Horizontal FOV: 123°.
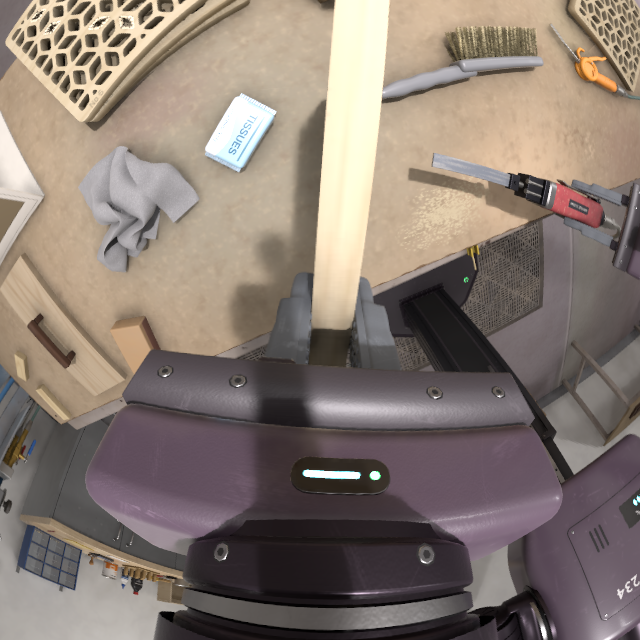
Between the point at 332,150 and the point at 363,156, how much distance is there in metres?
0.01

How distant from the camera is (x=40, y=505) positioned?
2.777 feet

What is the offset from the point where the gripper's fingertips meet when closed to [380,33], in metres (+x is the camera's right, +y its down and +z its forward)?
(0.014, -0.078, -0.099)

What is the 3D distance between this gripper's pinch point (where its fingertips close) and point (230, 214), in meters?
0.25

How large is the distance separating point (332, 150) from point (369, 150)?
1.3 cm

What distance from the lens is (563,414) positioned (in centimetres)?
190.9

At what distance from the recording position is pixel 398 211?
0.38m

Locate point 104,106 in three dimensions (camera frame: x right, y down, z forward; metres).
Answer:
(-0.251, -0.249, 0.217)

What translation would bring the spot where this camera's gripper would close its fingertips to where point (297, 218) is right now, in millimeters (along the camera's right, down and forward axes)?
(-35, -115, 205)

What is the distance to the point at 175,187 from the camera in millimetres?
305

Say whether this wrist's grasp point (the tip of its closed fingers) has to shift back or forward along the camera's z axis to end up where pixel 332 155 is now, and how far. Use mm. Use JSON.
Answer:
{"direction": "back", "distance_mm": 73}

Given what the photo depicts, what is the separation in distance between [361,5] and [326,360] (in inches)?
5.84

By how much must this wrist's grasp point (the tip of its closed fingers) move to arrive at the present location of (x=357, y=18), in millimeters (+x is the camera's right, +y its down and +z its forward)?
(6, -82, -102)

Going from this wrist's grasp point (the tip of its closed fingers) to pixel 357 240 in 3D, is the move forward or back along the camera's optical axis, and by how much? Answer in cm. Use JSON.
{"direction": "back", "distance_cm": 5.6}

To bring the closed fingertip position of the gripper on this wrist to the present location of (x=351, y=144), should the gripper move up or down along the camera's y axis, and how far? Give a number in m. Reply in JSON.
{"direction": "up", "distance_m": 0.043}

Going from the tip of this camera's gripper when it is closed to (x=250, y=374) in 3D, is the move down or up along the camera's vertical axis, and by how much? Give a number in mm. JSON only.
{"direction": "down", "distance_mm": 30}

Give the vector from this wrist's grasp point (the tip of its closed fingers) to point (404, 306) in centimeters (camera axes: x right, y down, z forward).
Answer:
(28.8, -3.1, 84.4)

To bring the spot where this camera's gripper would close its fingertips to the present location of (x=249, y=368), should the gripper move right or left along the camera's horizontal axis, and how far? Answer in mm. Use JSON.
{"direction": "left", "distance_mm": 24}

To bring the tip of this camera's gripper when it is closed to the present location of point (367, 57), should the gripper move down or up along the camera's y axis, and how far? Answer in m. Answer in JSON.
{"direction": "up", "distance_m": 0.069}

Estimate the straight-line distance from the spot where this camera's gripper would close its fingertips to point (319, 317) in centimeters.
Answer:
4.0
